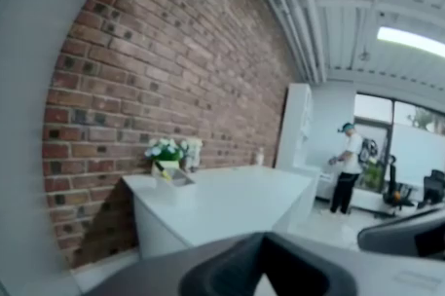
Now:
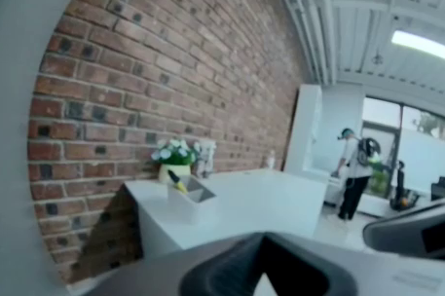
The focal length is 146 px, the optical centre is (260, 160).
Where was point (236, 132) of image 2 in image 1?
[223, 131]
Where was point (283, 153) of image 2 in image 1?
[274, 150]
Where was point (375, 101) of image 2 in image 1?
[366, 97]
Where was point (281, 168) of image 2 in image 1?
[273, 165]
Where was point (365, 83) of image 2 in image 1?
[356, 80]
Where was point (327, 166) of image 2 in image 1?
[319, 162]
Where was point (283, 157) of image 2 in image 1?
[275, 154]
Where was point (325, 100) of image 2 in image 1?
[315, 98]
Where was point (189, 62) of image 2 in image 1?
[176, 71]
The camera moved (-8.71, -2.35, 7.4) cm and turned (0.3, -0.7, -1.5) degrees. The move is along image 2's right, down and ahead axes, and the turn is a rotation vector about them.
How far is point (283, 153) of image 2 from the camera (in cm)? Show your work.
Match in image 1: (274, 150)
Lens distortion: small
With the camera's turn undone = (274, 150) rotated by (-0.3, 0.7, 1.5) degrees = (276, 151)
Shift in x = 276 − 283 = -7 px, too small to triangulate
Depth ≈ 194.9 cm
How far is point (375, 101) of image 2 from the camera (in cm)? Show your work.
Match in image 1: (366, 97)
Lens distortion: too large to triangulate
Depth ≈ 251.7 cm
